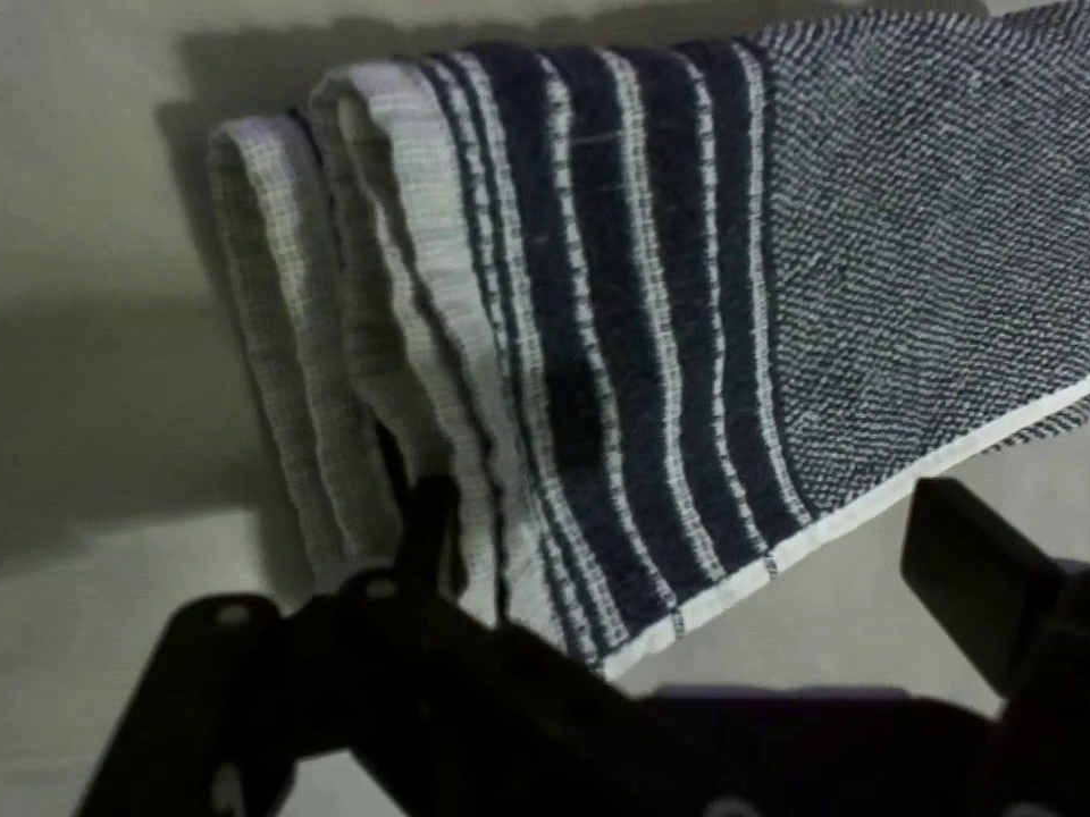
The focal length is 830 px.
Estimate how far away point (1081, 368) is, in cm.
30.0
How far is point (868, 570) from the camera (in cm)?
31.3
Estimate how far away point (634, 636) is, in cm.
19.1
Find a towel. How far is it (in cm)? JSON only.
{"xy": [950, 250], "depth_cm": 26.4}
